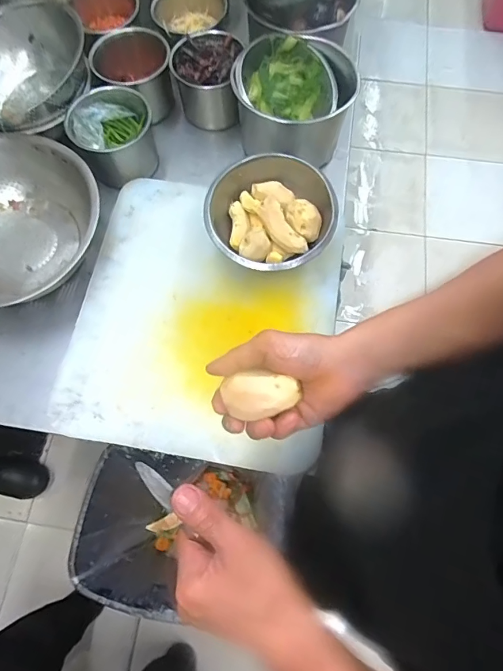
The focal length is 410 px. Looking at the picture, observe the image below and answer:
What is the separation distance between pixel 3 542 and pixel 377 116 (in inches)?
78.40

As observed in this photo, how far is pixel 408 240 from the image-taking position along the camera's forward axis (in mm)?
1519

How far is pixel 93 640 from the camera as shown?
1.12 meters

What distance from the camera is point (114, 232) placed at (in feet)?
1.97

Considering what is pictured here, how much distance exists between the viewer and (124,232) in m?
0.59

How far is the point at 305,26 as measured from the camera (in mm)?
634

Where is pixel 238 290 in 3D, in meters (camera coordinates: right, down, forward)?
(-0.018, -0.064, 0.574)

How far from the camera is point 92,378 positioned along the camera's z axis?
0.53m

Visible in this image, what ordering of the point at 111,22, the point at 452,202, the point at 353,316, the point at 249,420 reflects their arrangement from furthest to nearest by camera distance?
the point at 452,202 → the point at 353,316 → the point at 111,22 → the point at 249,420

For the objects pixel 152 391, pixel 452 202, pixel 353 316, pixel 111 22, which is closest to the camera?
pixel 152 391

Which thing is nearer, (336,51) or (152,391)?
(152,391)

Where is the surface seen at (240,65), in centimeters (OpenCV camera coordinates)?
(-1.6, -37.7, 57.0)

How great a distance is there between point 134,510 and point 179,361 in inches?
20.97

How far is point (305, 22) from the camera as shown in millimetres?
630

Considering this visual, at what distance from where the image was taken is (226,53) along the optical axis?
2.071 feet

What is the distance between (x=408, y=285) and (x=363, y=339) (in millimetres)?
1285

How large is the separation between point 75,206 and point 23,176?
0.277 ft

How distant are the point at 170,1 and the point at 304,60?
0.866 feet

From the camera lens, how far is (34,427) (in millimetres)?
526

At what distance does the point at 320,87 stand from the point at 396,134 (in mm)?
1213

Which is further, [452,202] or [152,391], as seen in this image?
[452,202]

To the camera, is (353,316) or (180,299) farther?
(353,316)

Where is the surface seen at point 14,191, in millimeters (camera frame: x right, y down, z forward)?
(-367, -223, 631)
